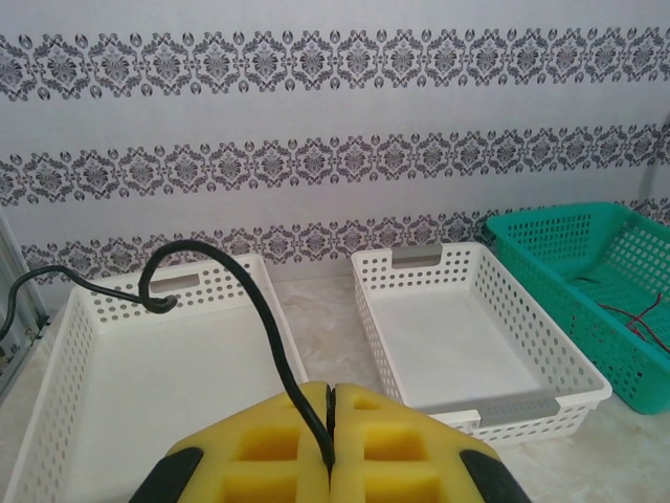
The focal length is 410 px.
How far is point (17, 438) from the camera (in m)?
0.446
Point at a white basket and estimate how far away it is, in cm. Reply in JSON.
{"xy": [468, 351], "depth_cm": 54.8}
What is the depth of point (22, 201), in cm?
55.5
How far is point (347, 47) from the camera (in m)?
0.523
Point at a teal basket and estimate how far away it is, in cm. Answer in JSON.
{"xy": [582, 257], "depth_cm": 72.0}
